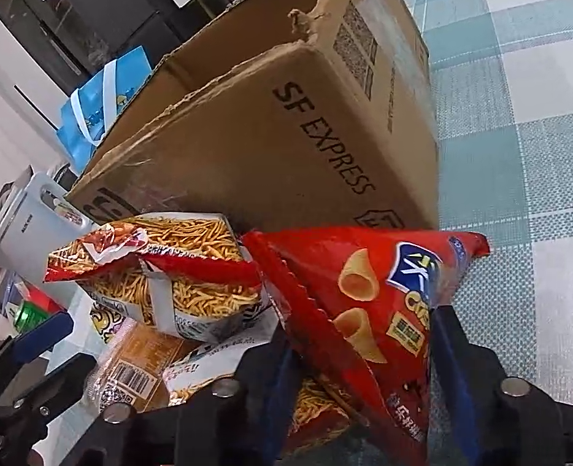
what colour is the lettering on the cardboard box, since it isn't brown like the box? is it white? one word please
black

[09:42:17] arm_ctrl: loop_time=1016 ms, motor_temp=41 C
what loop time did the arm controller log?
it logged a loop time of 1016 ms.

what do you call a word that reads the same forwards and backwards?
a palindrome

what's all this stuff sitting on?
a checked cloth

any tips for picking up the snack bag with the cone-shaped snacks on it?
grip it gently so you don't crush the snacks or burst the bag.

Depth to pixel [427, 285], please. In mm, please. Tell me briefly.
Roughly 103 mm from the viewpoint.

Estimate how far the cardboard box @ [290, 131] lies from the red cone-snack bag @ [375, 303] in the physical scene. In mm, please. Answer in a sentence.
They're about 60 mm apart.

